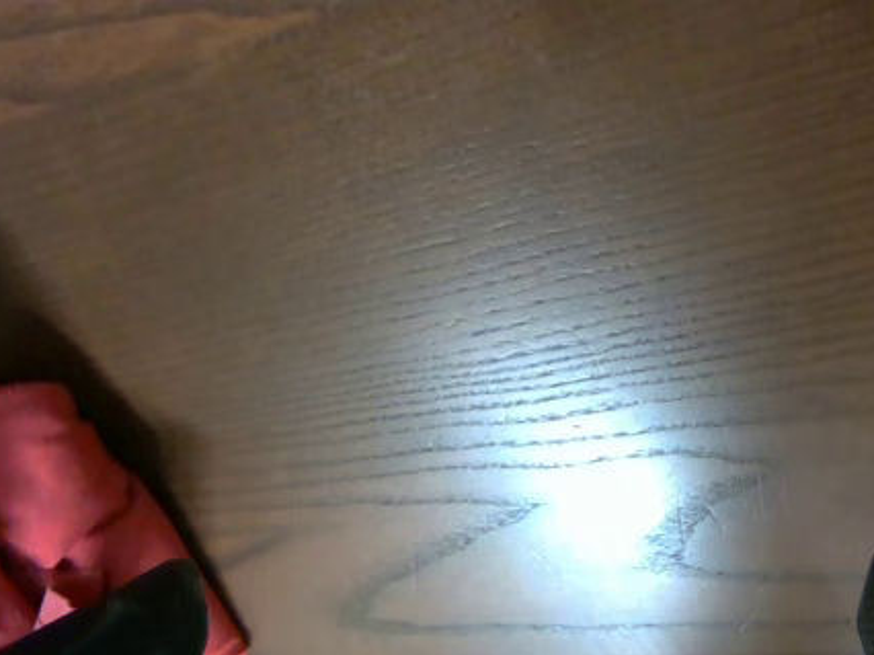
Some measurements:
1. The cloth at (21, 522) closer than 39 cm to the fingertips?
Yes.
